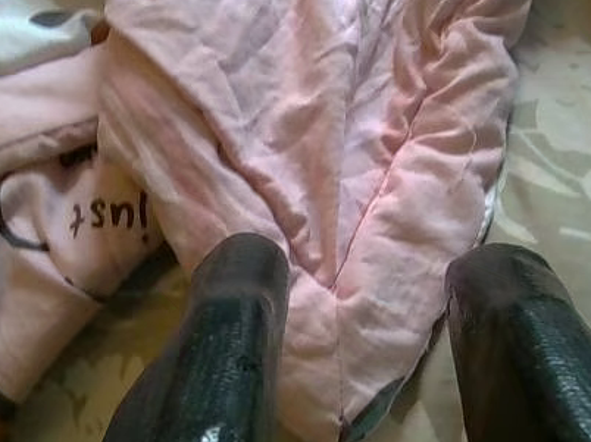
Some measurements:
The distance from the camera to the spot at (205,90) is 23.8 cm.
Between the spot at (169,238) and the spot at (331,8), the more distant from the lens is the spot at (331,8).
Seen from the camera, the spot at (406,11) lies at a depth of 29.7 cm.
By my estimate, the spot at (435,146) is 27.3 cm from the camera.
From where the picture was taken, the spot at (509,159) is about 28.6 cm away.
